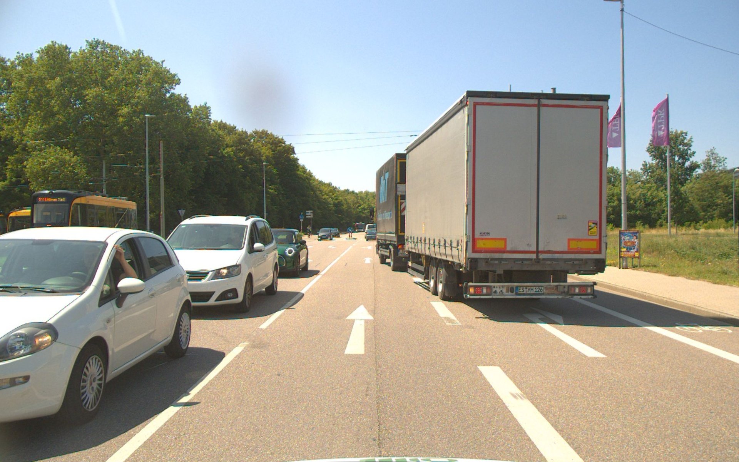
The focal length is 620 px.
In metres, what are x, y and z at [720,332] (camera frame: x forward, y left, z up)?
(9.53, -5.29, -1.54)

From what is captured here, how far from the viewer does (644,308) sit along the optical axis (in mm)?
12192

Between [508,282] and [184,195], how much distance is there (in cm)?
7198

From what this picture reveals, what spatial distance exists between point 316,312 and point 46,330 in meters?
7.03

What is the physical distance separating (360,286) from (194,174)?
6551 cm

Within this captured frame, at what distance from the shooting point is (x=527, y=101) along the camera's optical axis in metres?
10.4

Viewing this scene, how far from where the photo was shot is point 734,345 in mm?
8526

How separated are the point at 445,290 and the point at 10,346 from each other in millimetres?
9891

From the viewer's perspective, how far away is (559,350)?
26.4 ft

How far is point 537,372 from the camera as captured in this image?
22.3 ft

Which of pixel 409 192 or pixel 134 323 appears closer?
pixel 134 323

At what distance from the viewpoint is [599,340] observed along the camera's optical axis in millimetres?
8810

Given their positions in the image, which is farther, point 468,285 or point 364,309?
point 468,285

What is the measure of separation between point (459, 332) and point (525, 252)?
1845 millimetres

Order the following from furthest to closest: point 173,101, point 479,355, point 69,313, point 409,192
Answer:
point 173,101 > point 409,192 > point 479,355 > point 69,313

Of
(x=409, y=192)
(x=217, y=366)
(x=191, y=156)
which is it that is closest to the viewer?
(x=217, y=366)

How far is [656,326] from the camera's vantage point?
32.9ft

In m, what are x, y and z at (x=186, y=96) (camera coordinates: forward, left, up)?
(75.28, 22.86, 15.10)

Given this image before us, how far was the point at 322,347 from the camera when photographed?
26.5 ft

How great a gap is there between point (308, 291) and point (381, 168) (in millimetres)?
5964

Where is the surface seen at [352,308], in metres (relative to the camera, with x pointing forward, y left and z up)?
(12.00, 0.44, -1.49)

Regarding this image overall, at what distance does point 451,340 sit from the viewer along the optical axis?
8516mm

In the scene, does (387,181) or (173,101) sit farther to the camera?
(173,101)
